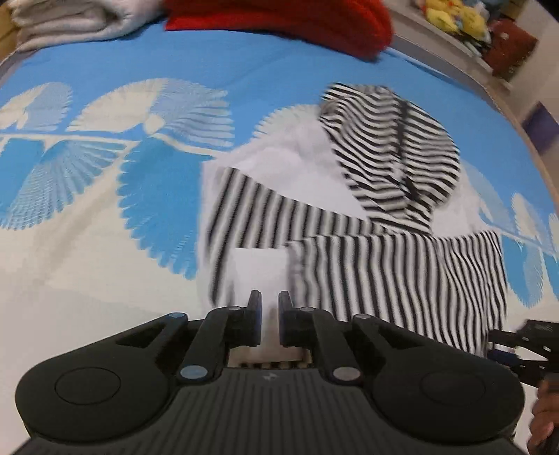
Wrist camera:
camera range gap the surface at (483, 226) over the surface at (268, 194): 7.8 centimeters.
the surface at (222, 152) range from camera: 35.3 centimeters.
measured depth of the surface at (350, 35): 50.7 centimeters.
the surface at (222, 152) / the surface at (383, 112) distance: 28.6 centimeters.
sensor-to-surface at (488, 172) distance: 50.5 centimeters.
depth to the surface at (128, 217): 28.7 centimeters.
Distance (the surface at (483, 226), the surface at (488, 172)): 23.2 centimeters.
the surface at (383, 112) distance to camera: 39.3 centimeters.
